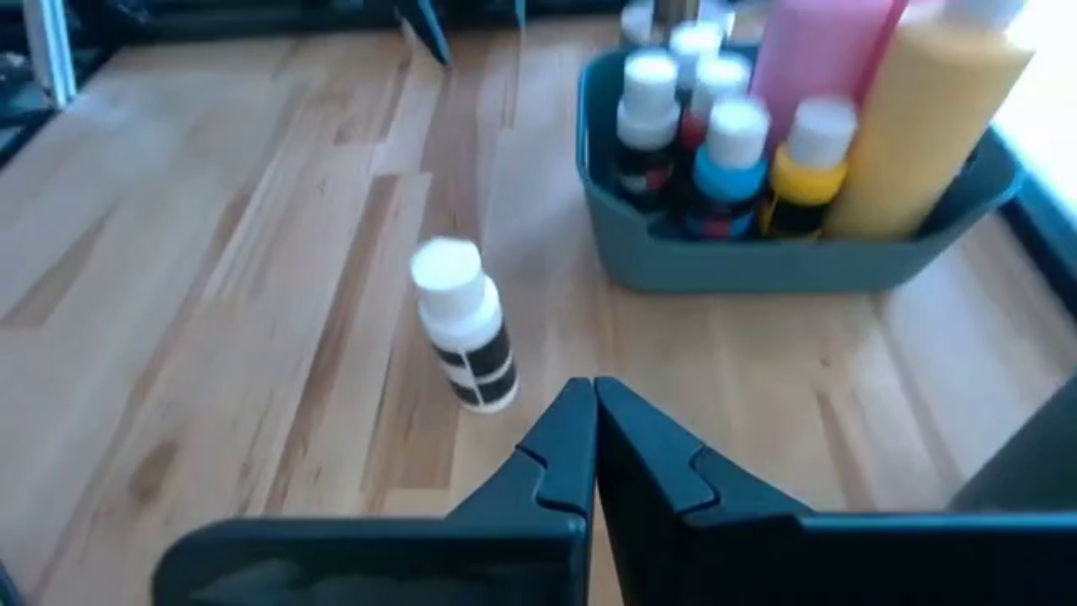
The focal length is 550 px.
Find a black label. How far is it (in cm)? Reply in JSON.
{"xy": [492, 359], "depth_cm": 24.1}
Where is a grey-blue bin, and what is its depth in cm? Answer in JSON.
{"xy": [791, 261], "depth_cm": 27.4}
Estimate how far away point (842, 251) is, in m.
0.265
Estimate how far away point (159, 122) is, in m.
0.469
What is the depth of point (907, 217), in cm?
26.4
